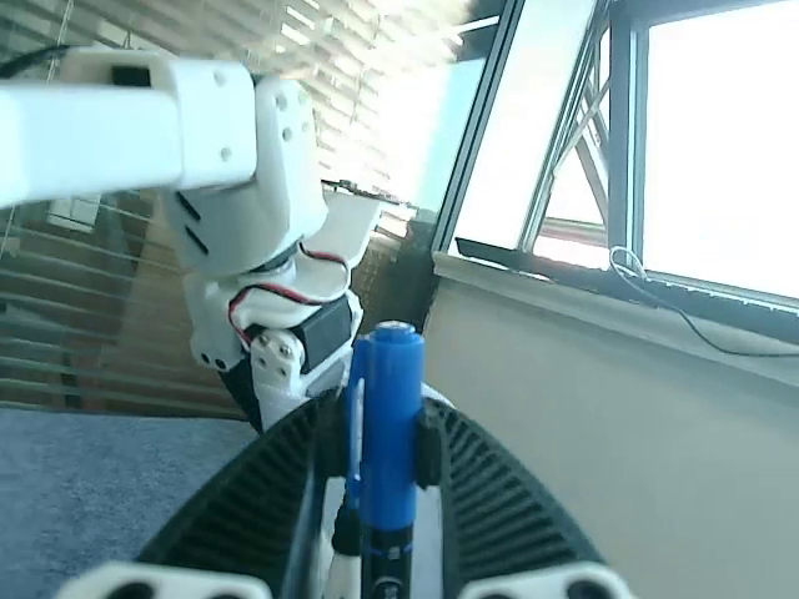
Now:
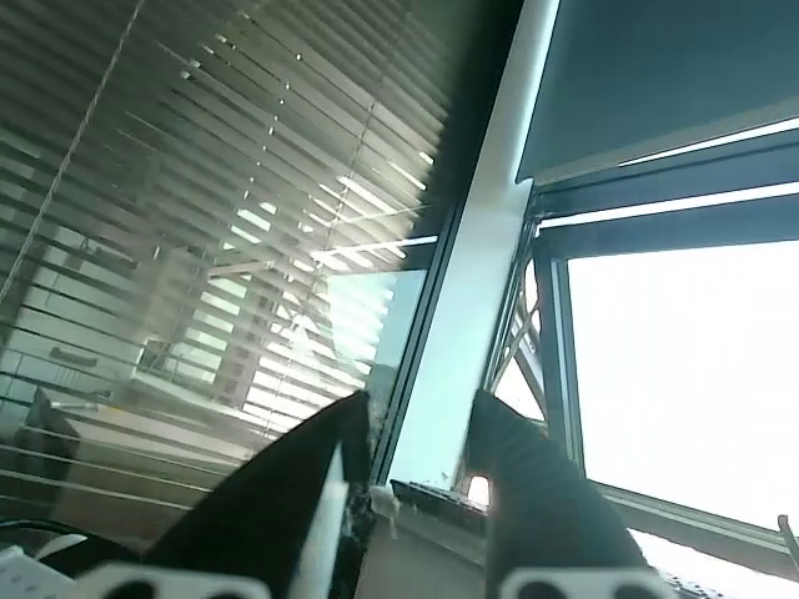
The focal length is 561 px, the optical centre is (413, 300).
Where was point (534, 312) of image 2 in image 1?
[605, 92]
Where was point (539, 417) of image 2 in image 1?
[597, 220]
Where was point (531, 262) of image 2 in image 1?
[607, 32]
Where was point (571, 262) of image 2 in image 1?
[653, 28]
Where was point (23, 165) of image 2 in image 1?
out of view
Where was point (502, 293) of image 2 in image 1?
[573, 67]
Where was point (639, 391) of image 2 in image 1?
[712, 170]
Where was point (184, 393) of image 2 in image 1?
hidden
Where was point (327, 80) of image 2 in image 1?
out of view
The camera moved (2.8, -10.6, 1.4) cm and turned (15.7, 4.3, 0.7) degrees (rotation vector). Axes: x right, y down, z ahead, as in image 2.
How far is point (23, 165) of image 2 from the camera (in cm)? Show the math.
In image 1: out of view, so can't triangulate
Estimated depth ≈ 57.0 cm
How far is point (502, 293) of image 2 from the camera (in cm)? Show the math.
In image 1: (573, 67)
Lens distortion: small
With the camera's turn undone = (573, 67) rotated by (-15.7, -4.3, -0.7) degrees = (517, 234)
Parallax in y = 234 - 293 = -59 px
Pixels from centre = 234 - 300 = -66 px
Depth = (focal length × move down - pixels from centre × move ahead) / parallax = (561 × (-10.6) - (-66) × 1.4) / (-59) = (-5946.6 - (-92.4)) / (-59) = -5854.2 / (-59) = 99.2 cm
